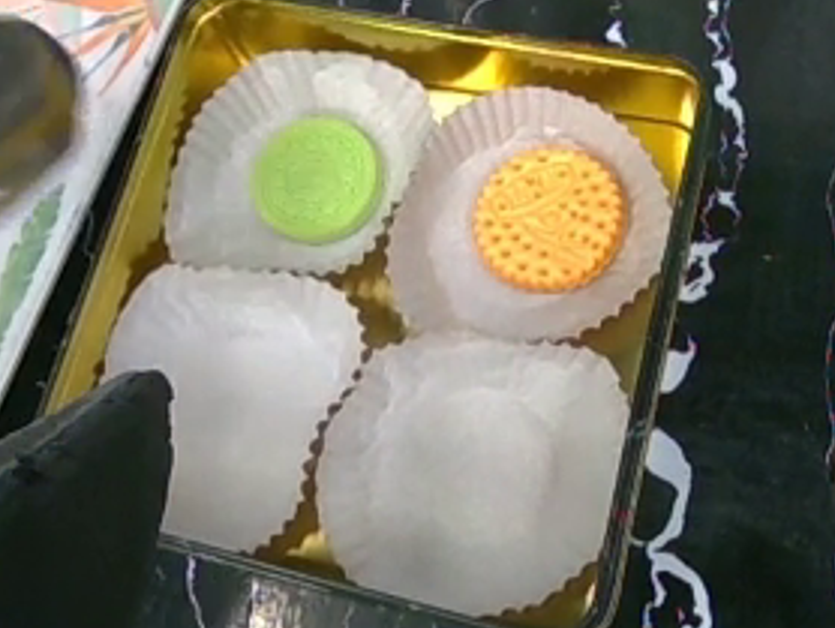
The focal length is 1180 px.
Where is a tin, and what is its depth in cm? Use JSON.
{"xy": [656, 94], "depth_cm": 36.3}
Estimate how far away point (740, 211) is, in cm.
38.2
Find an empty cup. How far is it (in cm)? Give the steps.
Location: (226, 377)
Edges: (109, 348), (315, 438)
Size in pixels = √((315 - 109)² + (438 - 348)²) = 225 px
Real size ≈ 7.1 cm
Distance from the camera = focal length · real size / size in pixels = 1180 · 7.1 / 225 = 37.2 cm
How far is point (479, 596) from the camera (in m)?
0.338
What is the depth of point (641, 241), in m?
0.367
